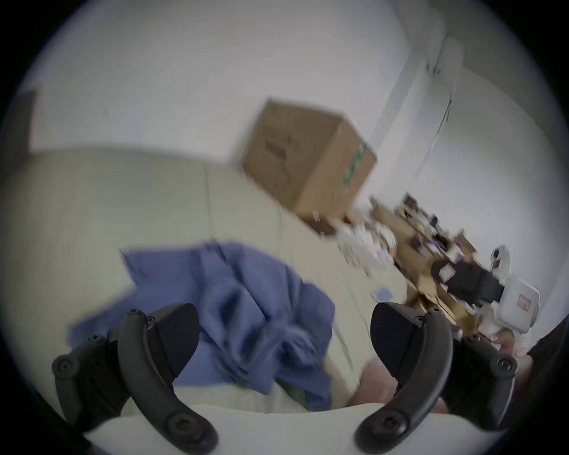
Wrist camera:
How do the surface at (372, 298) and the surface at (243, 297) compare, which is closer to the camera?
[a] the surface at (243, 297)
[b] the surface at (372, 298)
a
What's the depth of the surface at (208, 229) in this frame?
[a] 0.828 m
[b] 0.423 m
b
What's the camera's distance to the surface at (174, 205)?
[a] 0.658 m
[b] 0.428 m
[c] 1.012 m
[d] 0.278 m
b
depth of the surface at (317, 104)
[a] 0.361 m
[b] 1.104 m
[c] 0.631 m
b
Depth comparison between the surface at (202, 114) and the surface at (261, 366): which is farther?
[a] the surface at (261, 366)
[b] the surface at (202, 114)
b
